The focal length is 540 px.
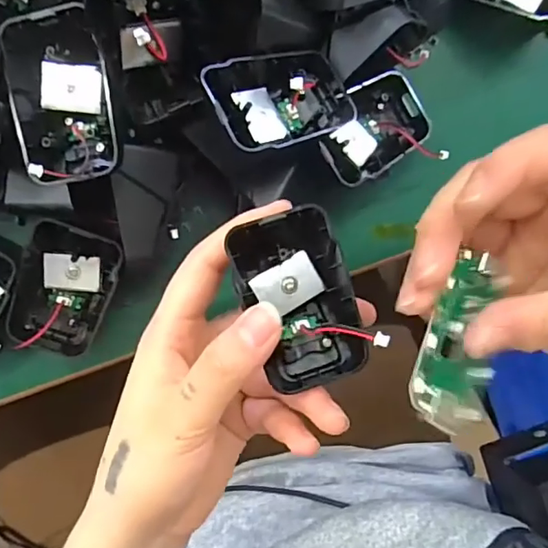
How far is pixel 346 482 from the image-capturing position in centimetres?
37.9

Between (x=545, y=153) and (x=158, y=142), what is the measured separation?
7.53 inches

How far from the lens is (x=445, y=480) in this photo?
1.362ft

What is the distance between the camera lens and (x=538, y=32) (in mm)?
325

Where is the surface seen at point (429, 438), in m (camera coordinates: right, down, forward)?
(0.140, 0.148, 0.482)

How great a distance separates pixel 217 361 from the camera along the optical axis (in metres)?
0.20

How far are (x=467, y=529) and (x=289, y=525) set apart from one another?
12.5 centimetres

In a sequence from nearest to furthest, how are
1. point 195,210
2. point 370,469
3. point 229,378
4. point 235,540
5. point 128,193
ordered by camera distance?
point 229,378 < point 128,193 < point 195,210 < point 235,540 < point 370,469

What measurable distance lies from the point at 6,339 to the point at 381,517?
0.762ft

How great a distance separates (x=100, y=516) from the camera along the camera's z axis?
216mm

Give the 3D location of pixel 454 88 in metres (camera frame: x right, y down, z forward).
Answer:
(0.108, -0.111, 0.321)

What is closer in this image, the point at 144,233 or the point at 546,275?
the point at 546,275

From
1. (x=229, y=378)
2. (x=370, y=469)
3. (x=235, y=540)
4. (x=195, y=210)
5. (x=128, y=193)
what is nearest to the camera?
(x=229, y=378)

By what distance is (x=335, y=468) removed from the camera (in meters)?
0.38

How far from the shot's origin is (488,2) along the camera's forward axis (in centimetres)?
31.1

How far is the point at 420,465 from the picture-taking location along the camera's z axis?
16.44 inches

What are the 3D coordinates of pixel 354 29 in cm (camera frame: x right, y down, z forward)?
(3.9, -11.8, 25.8)

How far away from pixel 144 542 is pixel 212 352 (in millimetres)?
90

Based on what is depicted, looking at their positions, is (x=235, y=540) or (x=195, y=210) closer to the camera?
(x=195, y=210)

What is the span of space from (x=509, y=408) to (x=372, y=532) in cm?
48.3

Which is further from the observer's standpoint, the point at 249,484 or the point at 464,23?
the point at 249,484

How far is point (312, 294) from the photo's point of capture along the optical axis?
22.7 cm

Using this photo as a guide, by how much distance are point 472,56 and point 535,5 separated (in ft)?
0.13
